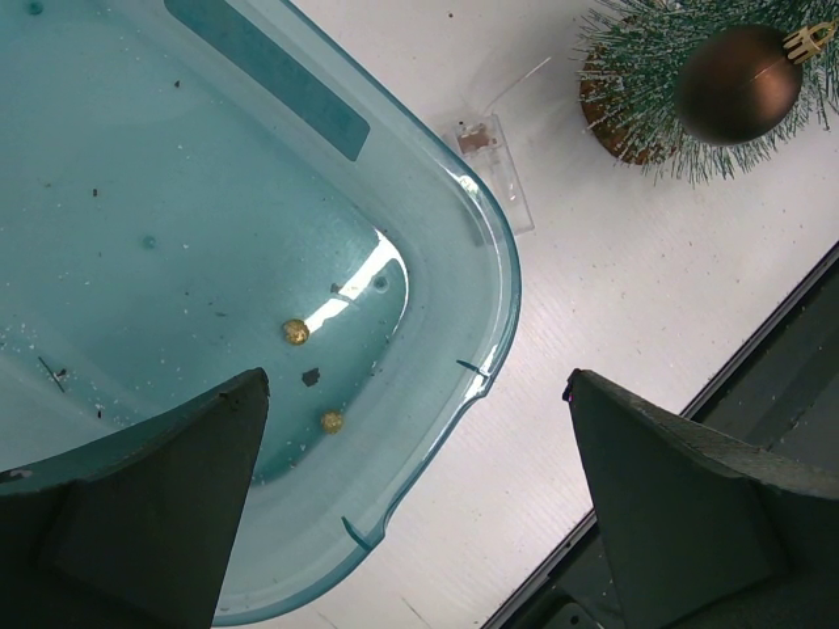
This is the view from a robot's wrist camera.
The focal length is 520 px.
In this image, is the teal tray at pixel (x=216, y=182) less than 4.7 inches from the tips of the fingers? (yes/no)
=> No.
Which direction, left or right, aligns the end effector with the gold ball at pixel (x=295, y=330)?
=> I'd say left.
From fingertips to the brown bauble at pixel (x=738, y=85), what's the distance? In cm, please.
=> About 17.7 centimeters from the brown bauble at pixel (x=738, y=85).
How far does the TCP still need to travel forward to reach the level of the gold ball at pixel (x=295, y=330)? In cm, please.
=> 10.9 centimeters more.
